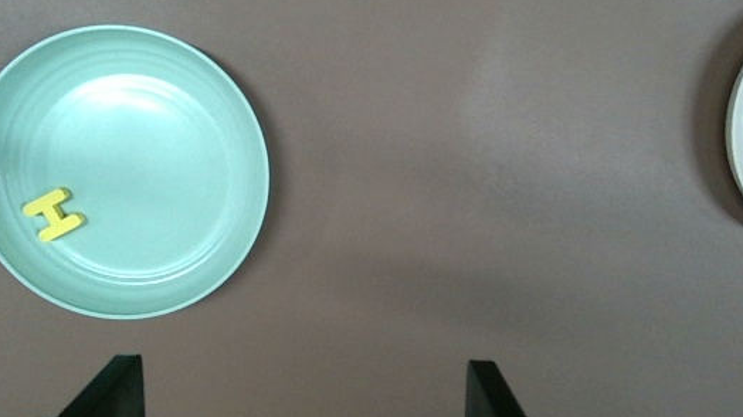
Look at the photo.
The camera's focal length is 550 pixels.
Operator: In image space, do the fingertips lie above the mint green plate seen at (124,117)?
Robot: No.
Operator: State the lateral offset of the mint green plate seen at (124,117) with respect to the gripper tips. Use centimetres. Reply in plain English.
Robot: For the mint green plate seen at (124,117): 14.1 centimetres to the left.
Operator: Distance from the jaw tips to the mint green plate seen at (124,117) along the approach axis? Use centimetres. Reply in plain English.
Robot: Approx. 22.7 centimetres.
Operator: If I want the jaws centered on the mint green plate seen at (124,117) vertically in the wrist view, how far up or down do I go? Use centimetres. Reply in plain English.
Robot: Nudge it 8.6 centimetres up.
